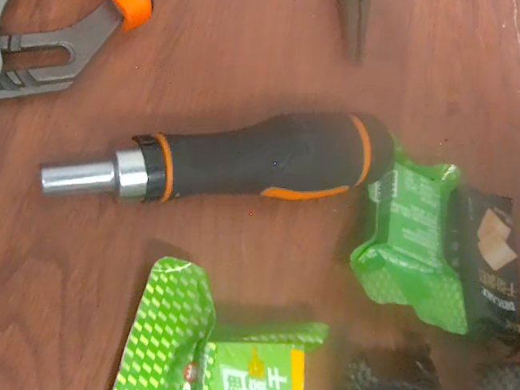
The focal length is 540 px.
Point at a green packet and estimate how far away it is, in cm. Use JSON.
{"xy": [208, 383], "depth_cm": 18.9}
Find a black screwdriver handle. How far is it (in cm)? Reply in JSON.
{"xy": [309, 154], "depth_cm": 22.0}
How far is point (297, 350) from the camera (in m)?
0.205
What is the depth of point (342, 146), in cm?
22.8
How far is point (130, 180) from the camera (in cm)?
19.3
